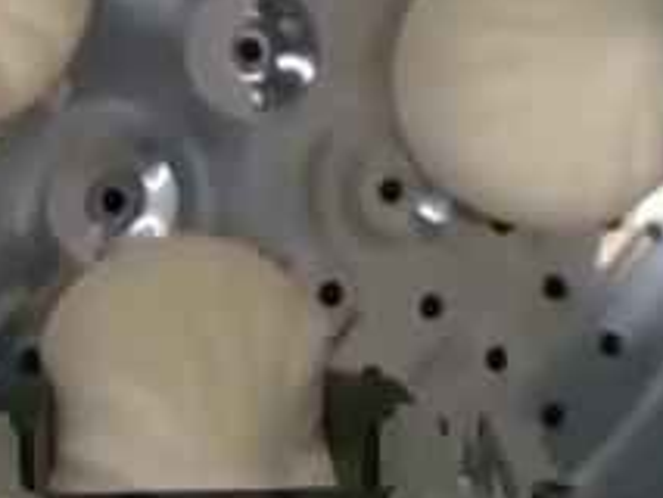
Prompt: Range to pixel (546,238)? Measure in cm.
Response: 28 cm

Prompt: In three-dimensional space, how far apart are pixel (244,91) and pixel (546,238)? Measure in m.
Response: 0.09 m

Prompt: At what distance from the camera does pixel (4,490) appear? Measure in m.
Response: 0.16 m

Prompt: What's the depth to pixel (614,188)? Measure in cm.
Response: 24 cm

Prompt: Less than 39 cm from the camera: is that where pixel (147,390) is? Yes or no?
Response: Yes

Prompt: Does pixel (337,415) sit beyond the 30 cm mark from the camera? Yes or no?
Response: No

